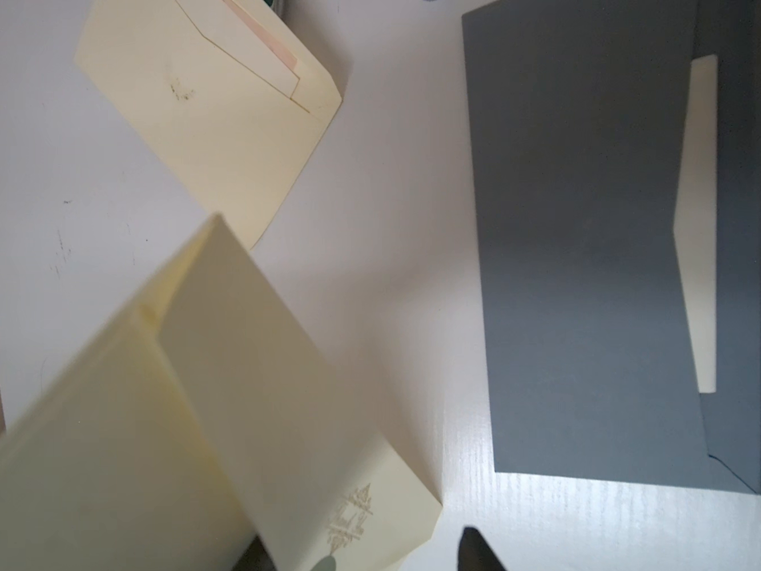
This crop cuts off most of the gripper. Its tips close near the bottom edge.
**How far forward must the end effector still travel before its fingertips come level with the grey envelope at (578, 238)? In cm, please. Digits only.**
12.3

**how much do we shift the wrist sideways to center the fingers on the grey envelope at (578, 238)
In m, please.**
0.102 to the right

